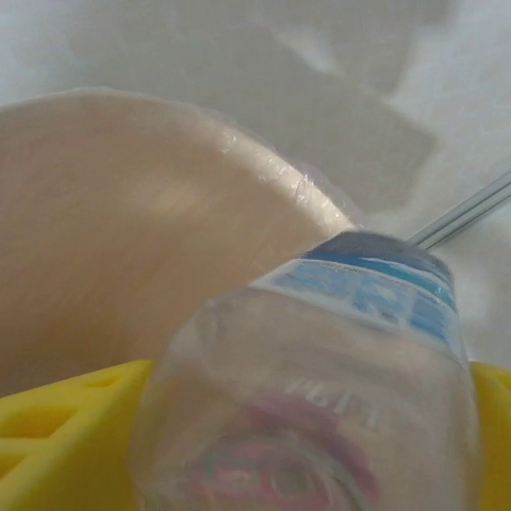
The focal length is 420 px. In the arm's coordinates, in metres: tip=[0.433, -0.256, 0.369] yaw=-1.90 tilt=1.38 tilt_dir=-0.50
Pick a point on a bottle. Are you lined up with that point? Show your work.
Bottle: pixel (315, 405)
Where the gripper would land if lowered straight down: (307, 383)
Gap right in the picture ≈ -0.013 m
Gap up in the picture ≈ -0.015 m
Picture right, in the arm's axes = (cos(yaw), sin(yaw)) = (cos(-1.90), sin(-1.90)) = (-0.323, -0.946)
Picture up, in the arm's axes = (-sin(yaw), cos(yaw)) = (0.946, -0.323)
Move = gap right · picture right + gap up · picture up = -0.013 · (-0.323, -0.946) + (-0.015) · (0.946, -0.323) = (-0.010, 0.017) m
New position = tip + move = (0.433, -0.256) + (-0.010, 0.017) = (0.423, -0.239) m
Length of the move = √((-0.010)² + 0.017²) = 0.01972 m
Lined up (within 0.02 m)? 0.01972 < 0.02, so yes
